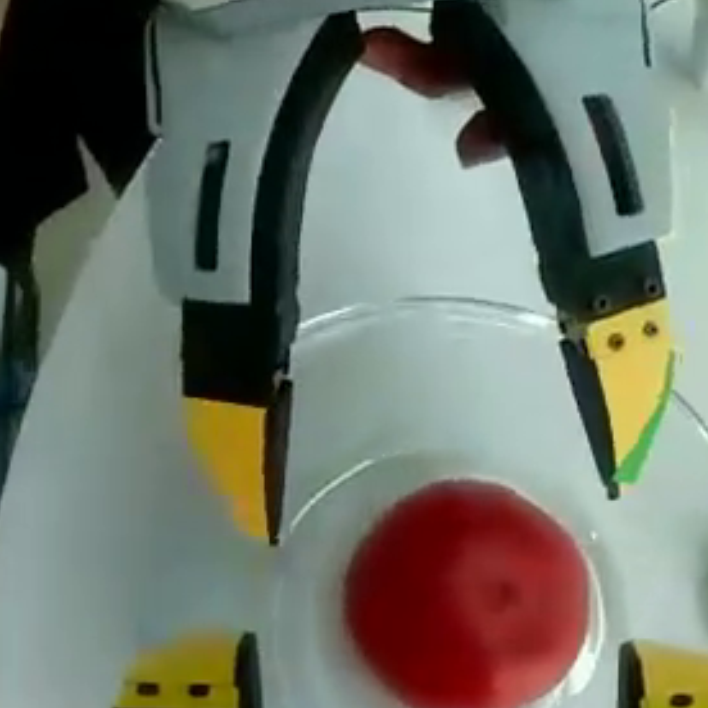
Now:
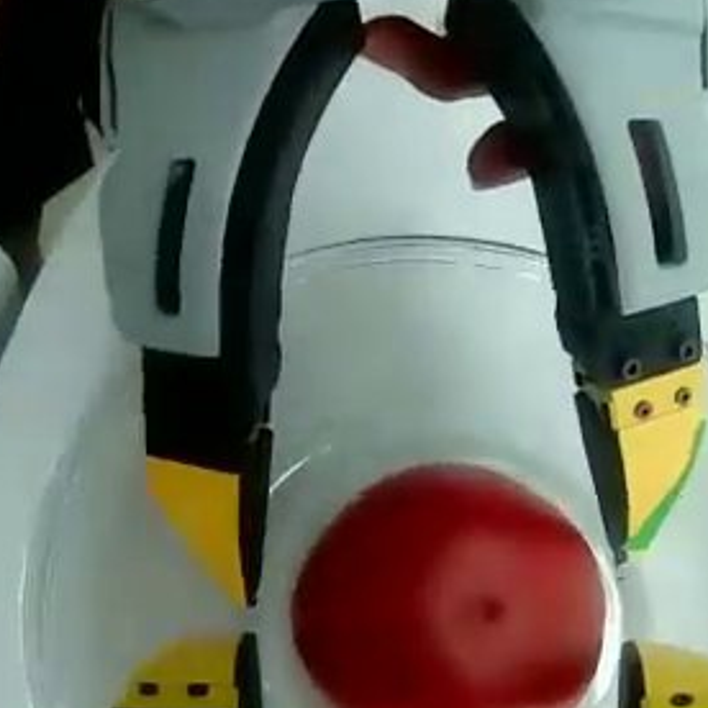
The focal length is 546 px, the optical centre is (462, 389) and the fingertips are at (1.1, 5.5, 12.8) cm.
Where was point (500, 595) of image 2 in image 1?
[506, 579]
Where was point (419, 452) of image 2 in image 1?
[423, 470]
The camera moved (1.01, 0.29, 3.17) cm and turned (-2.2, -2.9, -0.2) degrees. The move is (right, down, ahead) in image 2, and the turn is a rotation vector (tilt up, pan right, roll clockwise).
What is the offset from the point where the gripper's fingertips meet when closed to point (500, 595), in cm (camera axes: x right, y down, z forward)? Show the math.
Same point in image 1: (506, 579)
Lens distortion: small
Corrected for the turn = (506, 579) rotated by (2.2, 2.9, 0.2) degrees = (533, 557)
Disparity in y = 557 − 595 = -38 px
Pixels from centre = 557 − 389 = 168 px
Depth = (focal length × move down − pixels from centre × move ahead) / disparity = (546 × 0.29 − 168 × 3.17) / (-38) = (158.34 − 532.56) / (-38) = -374.22 / (-38) = 9.8 cm
Right of the camera ≈ 0.7 cm
Down from the camera ≈ 3.9 cm
Offset = (right, down, depth) − fingertips = (0.7, 3.9, 9.8) − (1.1, 5.5, 12.8) = (-0.4, -1.6, -3.0) cm
If I closed now, would that point be between the fingertips? maybe
